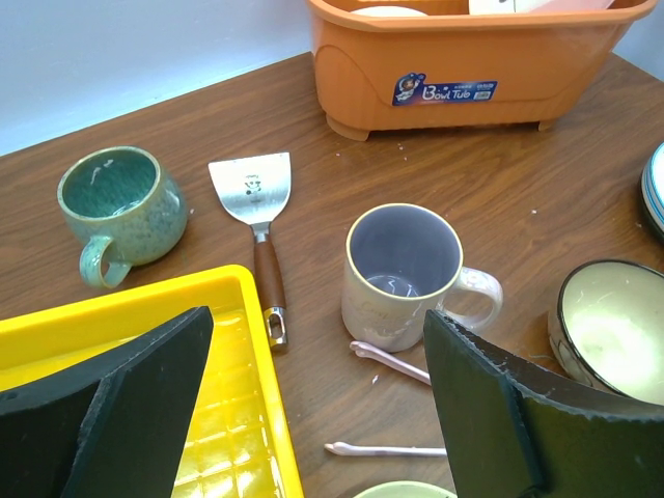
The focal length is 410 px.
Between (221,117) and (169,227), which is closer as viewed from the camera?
(169,227)

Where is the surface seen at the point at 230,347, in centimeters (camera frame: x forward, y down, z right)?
(37.1, 8.7, -9.9)

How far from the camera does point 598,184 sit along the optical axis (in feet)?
1.63

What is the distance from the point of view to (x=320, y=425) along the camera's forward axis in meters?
0.34

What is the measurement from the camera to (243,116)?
21.54 inches

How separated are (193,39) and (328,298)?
0.42 m

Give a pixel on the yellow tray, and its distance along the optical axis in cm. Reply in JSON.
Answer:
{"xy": [240, 416], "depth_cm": 33.8}

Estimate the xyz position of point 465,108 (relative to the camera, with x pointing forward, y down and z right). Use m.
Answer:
(0.484, -0.173, 0.152)

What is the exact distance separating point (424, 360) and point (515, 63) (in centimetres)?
33.1

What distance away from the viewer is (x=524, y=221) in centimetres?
46.2

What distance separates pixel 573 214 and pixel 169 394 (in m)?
0.49

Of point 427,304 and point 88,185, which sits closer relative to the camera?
point 427,304

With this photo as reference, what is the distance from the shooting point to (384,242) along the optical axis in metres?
0.35

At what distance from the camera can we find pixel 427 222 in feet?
1.06

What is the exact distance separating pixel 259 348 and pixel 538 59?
0.41 m

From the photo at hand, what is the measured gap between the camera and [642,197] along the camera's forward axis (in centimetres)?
45.1

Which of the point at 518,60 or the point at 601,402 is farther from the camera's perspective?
the point at 518,60

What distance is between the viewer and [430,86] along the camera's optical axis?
1.471ft
